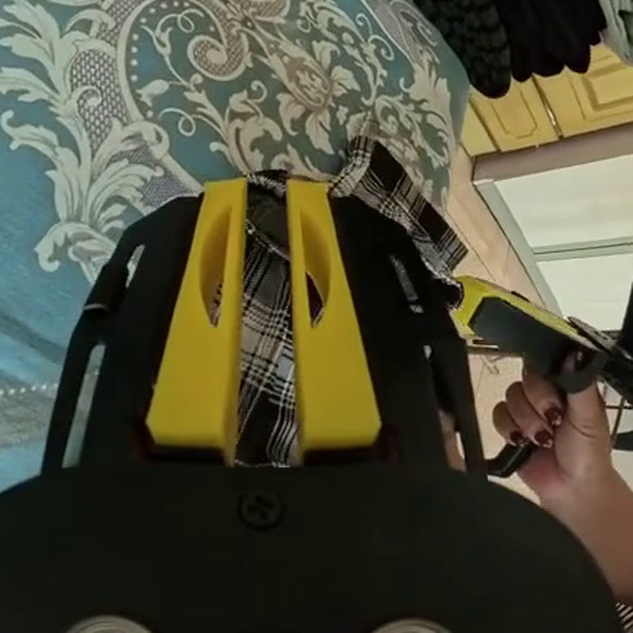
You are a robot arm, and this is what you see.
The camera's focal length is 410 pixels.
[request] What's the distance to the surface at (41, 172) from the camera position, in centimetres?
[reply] It's about 19.9 cm away.
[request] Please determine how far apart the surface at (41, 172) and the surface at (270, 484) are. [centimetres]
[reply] About 23.7 cm.
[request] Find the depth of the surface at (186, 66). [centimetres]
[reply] That's 25.5 cm.
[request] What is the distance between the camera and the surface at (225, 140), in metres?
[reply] Maybe 0.286 m.
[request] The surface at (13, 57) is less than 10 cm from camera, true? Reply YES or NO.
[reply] NO
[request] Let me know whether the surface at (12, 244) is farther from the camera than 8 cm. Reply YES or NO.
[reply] YES
